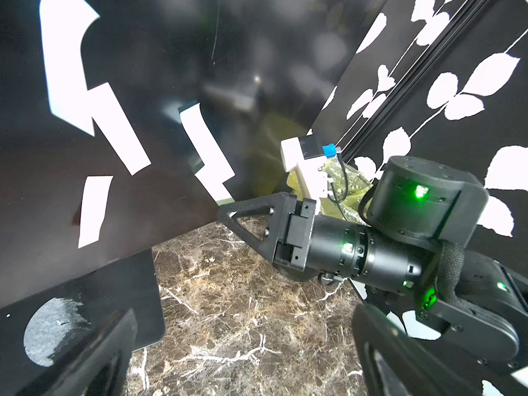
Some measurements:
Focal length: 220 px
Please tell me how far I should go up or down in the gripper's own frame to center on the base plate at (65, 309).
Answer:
Move 23.3cm down.
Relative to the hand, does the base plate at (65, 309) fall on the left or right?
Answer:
The base plate? left.
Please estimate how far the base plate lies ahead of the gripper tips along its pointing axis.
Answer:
Approximately 17.9cm.
